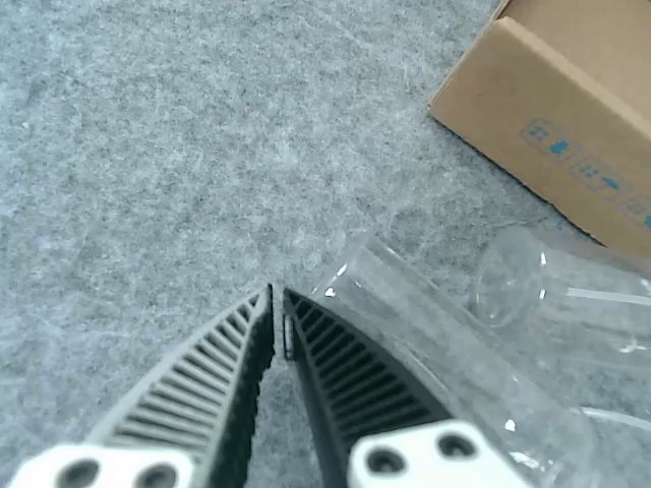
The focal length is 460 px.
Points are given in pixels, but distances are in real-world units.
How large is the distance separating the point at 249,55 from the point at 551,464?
17.1 cm

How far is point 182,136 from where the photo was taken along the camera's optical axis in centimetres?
15.5

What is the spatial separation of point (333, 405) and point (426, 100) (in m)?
0.13

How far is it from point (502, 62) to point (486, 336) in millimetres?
85

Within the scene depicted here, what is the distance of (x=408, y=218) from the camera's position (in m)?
0.16

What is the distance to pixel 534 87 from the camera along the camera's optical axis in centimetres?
13.3

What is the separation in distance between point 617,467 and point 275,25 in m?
0.19

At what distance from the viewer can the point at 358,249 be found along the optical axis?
0.503 ft

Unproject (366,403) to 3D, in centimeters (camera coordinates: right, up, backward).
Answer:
(0.8, -3.0, -8.9)

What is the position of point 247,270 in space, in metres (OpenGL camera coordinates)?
(-0.025, -0.007, -0.147)

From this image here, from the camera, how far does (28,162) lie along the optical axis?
5.73 inches

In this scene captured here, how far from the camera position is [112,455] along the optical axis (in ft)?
0.23

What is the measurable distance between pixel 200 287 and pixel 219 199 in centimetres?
3.0

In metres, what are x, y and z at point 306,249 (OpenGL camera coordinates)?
(-0.006, 0.000, -0.151)

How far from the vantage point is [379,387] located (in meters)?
0.09

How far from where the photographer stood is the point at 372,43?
0.18m

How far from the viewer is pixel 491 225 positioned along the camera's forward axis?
0.16m

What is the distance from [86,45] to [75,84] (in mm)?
16
